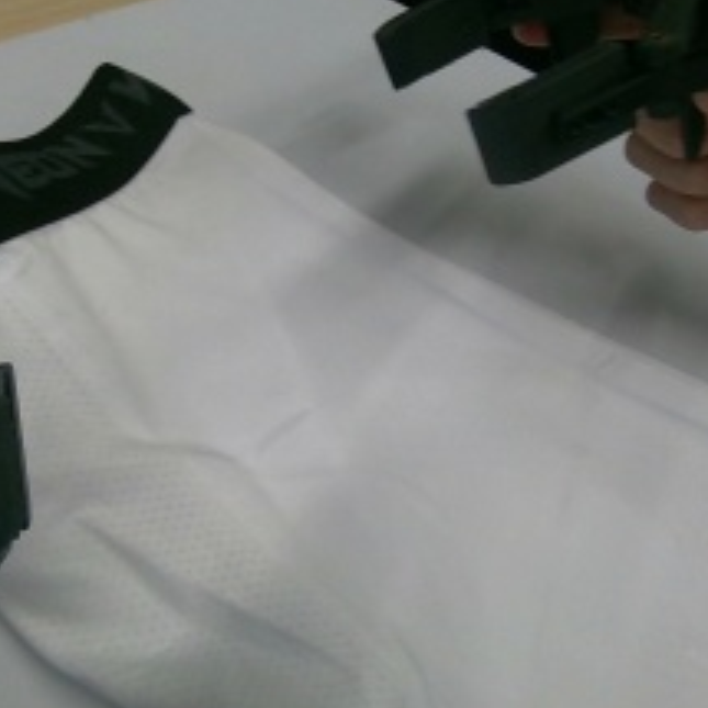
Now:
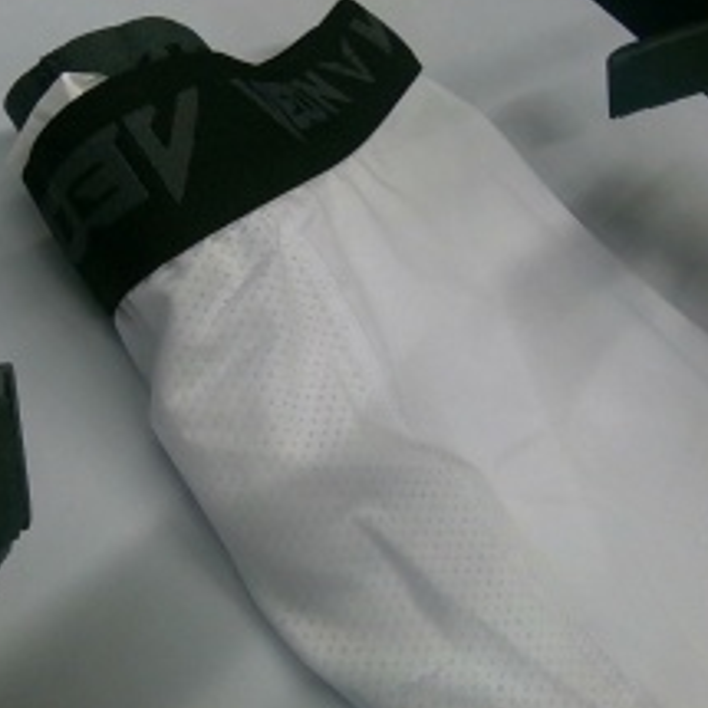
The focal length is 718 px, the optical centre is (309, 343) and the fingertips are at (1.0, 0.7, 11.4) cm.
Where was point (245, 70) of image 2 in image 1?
out of view
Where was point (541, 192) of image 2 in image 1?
[326, 198]
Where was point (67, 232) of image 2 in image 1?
out of view
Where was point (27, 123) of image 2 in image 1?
out of view
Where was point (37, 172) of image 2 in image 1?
out of view
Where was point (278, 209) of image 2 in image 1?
out of view
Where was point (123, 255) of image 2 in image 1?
out of view
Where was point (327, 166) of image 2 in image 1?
[60, 215]
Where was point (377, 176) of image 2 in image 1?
[135, 215]
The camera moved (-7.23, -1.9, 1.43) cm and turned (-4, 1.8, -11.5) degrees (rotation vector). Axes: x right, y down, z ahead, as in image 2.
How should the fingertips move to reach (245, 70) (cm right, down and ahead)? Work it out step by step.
In image 1: out of view, so can't triangulate
Estimated depth ≈ 17.7 cm
Right of the camera = (x - centre x) × depth / focal length = (245 - 309) × 17.7 / 718 = -1.6 cm
Down from the camera = (y - centre y) × depth / focal length = (70 - 343) × 17.7 / 718 = -6.7 cm
Offset = (right, down, depth) - fingertips = (-1.6, -6.7, 17.7) - (1.0, 0.7, 11.4) = (-2.6, -7.4, 6.3) cm
Would closing now pinch that exact spot? no
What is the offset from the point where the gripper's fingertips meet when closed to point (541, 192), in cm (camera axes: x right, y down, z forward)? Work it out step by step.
In image 1: (326, 198)
Lens distortion: small
Without the rotation = (326, 198) rotated by (4, -1.8, 11.5) degrees = (338, 150)
Shift in x = 338 - 541 = -203 px
Pixels from centre = 338 - 309 = 29 px
Depth = (focal length × move right - pixels from centre × move ahead) / shift = (718 × (-7.23) - 29 × 1.43) / (-203) = (-5191.14 - 41.47) / (-203) = -5232.61 / (-203) = 25.8 cm
Right of the camera = (x - centre x) × depth / focal length = (541 - 309) × 25.8 / 718 = 8.3 cm
Down from the camera = (y - centre y) × depth / focal length = (192 - 343) × 25.8 / 718 = -5.4 cm
Offset = (right, down, depth) - fingertips = (8.3, -5.4, 25.8) - (1.0, 0.7, 11.4) = (7.3, -6.1, 14.4) cm
Would closing now pinch that exact spot? no
